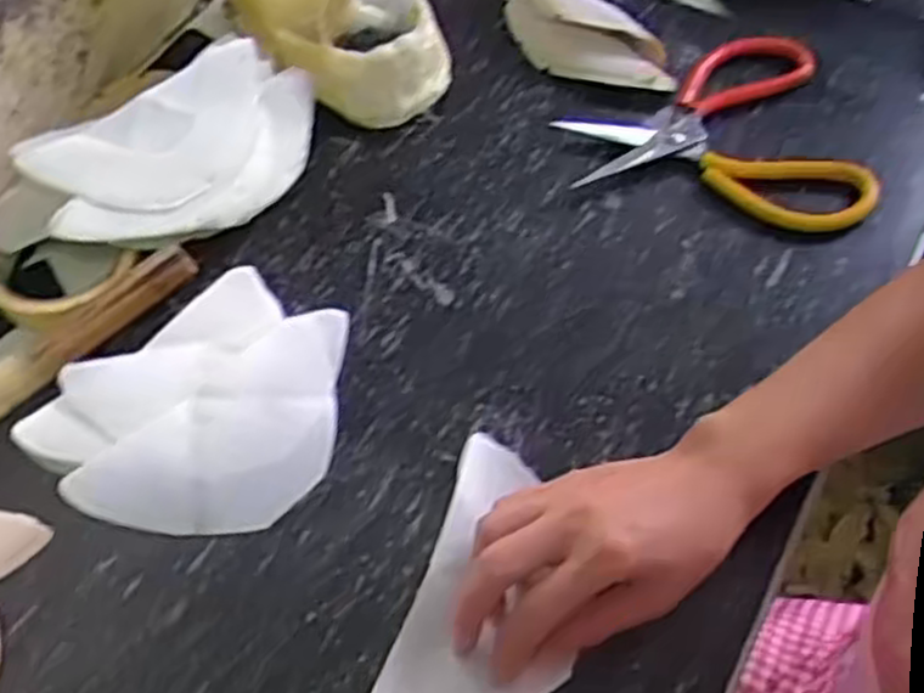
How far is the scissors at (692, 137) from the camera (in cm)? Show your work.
Opposite edges: (569, 186), (881, 186)
Physical span across the view ≈ 19.9 cm
Apparent span = 881 − 569 = 312 px
Focal length ≈ 970 px
Depth = focal length × physical span ÷ apparent span = 970 × 19.9 ÷ 312 = 61.9 cm
